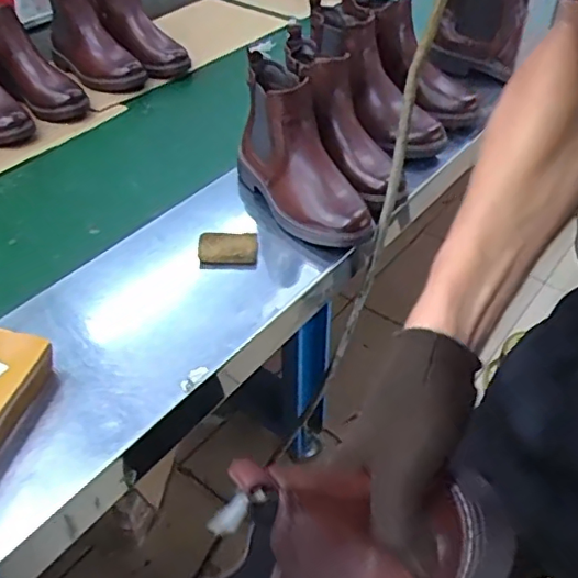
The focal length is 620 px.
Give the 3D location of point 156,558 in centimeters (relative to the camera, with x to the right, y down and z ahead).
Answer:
(-25.8, 52.5, 119.9)

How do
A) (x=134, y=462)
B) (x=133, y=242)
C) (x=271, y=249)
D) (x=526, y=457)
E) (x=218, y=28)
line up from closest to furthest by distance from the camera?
(x=526, y=457) → (x=134, y=462) → (x=133, y=242) → (x=271, y=249) → (x=218, y=28)

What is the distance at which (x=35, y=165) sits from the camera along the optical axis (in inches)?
35.97

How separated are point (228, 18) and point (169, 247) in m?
0.844

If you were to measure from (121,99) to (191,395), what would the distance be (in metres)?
0.674

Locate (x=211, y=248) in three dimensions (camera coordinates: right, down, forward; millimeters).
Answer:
(-91, -47, 726)

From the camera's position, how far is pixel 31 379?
1.788 feet

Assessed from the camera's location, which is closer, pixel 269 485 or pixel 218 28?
pixel 269 485

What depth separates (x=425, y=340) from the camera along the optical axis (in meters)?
0.346

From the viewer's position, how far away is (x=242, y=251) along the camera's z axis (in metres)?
0.728

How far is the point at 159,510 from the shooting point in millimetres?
1225

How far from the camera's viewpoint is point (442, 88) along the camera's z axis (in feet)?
2.977

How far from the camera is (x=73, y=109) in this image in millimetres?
1003

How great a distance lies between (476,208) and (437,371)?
0.355 feet

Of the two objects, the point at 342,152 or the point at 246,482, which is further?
the point at 342,152

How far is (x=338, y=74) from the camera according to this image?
784mm

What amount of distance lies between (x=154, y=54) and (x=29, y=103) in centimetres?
23.8

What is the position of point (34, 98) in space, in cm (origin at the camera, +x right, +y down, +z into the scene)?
(-42.4, -31.8, 102.2)

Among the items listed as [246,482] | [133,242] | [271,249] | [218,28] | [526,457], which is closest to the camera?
[246,482]

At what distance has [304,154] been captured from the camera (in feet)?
2.373

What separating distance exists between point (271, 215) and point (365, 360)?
719 millimetres

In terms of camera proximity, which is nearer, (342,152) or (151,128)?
(342,152)

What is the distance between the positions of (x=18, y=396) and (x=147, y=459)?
0.129 metres
